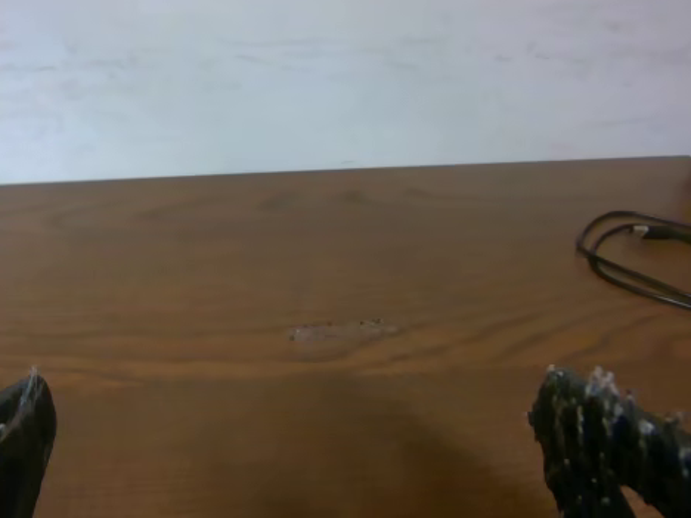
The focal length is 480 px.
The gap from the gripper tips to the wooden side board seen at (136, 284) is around 35.1 centimeters.
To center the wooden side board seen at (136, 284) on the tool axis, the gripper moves 13.2 centimeters to the left and 13.0 centimeters down.
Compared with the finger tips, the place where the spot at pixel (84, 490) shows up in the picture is lower.
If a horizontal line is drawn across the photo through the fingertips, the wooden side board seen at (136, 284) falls above it.
